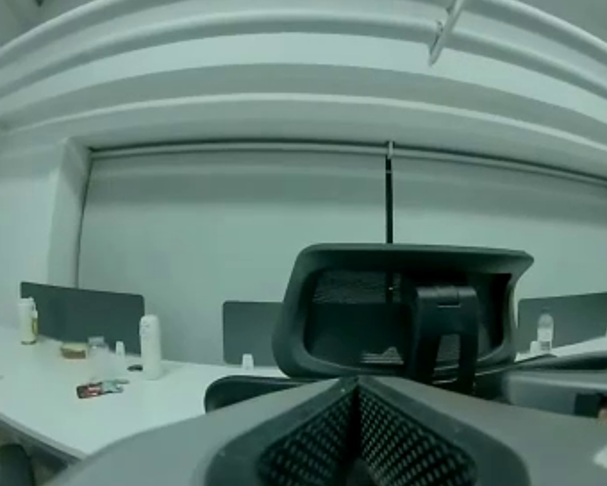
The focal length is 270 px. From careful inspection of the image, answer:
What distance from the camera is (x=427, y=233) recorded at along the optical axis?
1.205 m

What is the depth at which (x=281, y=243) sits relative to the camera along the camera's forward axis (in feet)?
4.091

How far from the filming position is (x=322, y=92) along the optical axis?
115.4 cm

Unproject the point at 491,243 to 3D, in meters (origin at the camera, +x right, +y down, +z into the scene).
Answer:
(0.952, -0.001, 1.168)

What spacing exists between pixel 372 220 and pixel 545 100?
3.555 feet

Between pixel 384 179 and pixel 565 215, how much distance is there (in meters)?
1.130

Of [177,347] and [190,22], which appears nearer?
[190,22]

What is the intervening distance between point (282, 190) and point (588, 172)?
1.886 m

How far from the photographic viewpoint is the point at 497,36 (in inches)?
28.72

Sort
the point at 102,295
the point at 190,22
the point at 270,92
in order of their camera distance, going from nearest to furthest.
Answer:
1. the point at 190,22
2. the point at 102,295
3. the point at 270,92

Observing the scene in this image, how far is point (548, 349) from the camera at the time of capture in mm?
749

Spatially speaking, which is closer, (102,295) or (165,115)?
(102,295)

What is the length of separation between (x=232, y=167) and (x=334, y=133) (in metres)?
0.520

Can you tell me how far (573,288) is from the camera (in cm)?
108.0

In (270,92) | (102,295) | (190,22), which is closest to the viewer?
(190,22)

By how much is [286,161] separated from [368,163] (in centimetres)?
40.1

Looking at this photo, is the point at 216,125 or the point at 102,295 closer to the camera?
the point at 102,295

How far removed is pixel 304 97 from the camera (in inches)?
45.33

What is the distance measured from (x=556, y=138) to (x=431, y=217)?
0.867 m

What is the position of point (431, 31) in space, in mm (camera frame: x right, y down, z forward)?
(433, -776, 762)

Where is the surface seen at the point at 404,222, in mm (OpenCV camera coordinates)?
(478, -101, 1220)

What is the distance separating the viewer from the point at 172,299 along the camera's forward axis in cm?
125.1

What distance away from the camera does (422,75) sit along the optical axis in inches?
38.91
